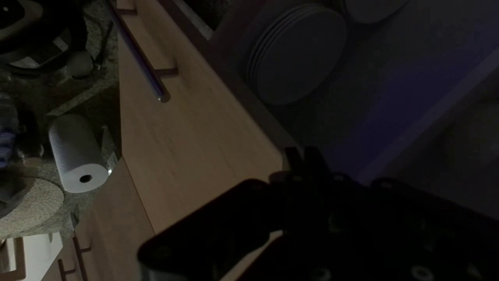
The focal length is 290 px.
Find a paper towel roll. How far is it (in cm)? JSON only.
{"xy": [82, 169], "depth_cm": 100.1}
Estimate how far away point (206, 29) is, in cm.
86.8
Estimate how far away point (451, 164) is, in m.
0.454
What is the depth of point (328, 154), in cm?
64.6
